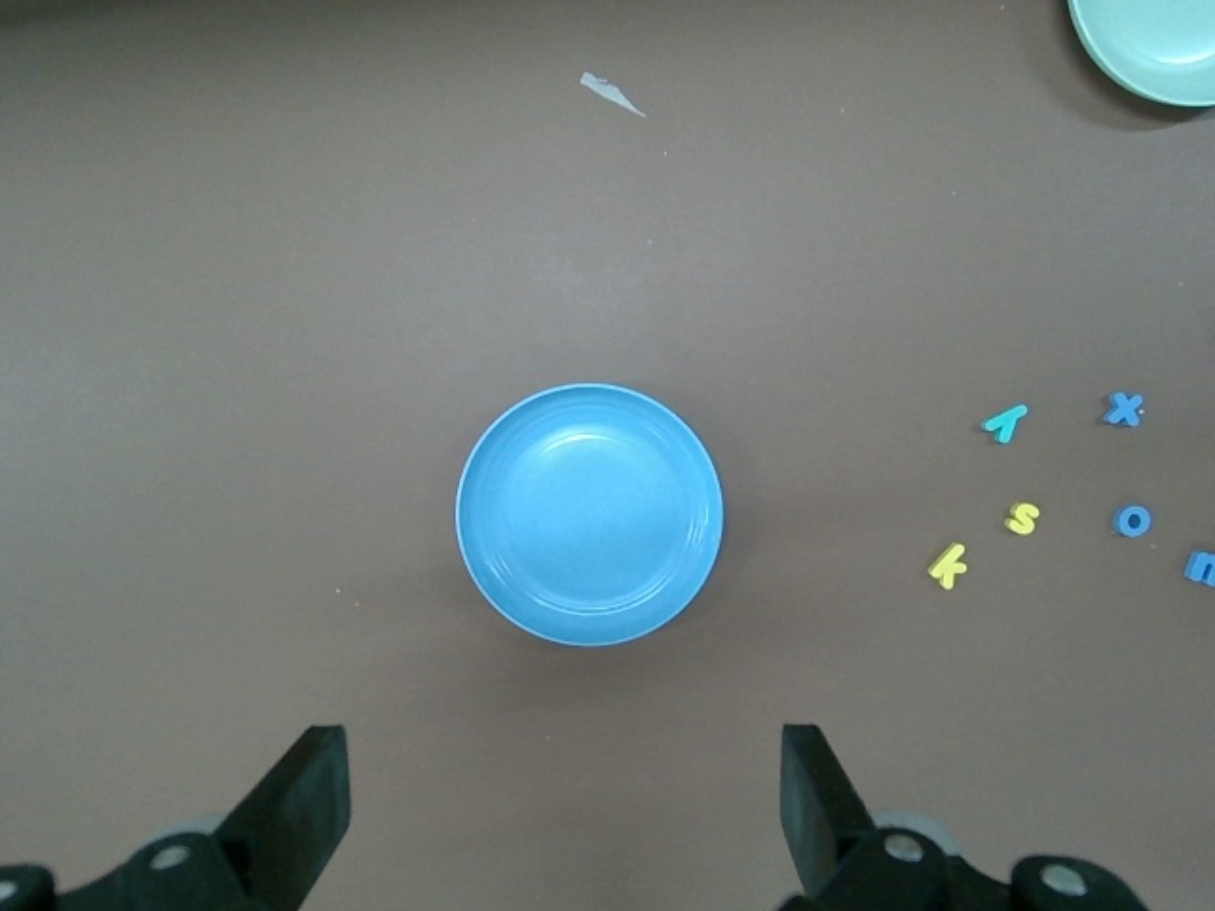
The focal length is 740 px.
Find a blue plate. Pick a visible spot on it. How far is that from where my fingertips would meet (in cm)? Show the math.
Where the fingertips would meet: at (567, 741), depth ≈ 16.4 cm
Blue plate: at (589, 501), depth ≈ 56.1 cm
Ahead = object depth - fingertip depth = 56.1 - 16.4 = 39.7 cm
Right of the fingertips ≈ -0.8 cm
Down from the fingertips ≈ -3.3 cm
Total distance = sqrt(ahead^2 + right^2 + down^2) = sqrt(39.7^2 + (-0.8)^2 + (-3.3)^2) = 39.8 cm
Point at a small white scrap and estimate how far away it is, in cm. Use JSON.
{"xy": [600, 86], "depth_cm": 53.7}
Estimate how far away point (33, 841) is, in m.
0.587
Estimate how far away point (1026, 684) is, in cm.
58.7
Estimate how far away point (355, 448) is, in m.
0.561
